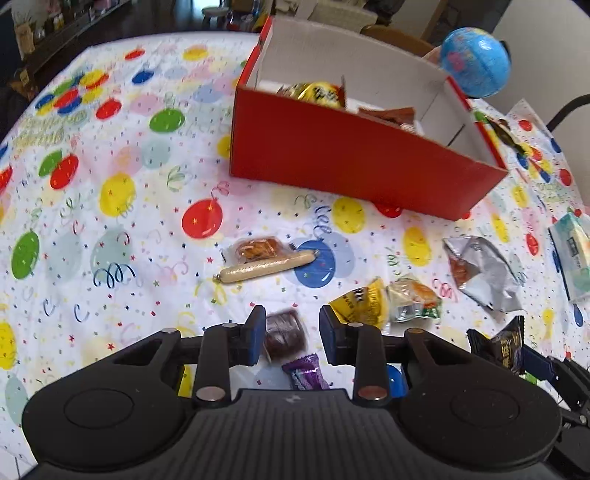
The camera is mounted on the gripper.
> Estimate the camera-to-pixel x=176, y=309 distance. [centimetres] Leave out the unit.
19.9
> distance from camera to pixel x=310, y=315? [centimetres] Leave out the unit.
22.0
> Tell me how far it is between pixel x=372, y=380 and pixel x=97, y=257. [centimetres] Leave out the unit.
23.7
